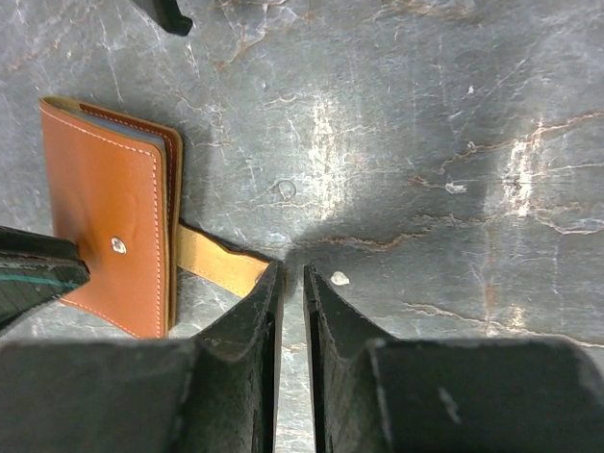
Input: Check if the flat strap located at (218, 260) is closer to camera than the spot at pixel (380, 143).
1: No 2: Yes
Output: 1
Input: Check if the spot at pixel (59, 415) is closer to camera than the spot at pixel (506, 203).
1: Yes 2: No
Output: 1
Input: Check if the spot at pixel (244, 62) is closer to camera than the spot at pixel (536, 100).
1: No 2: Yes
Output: 1
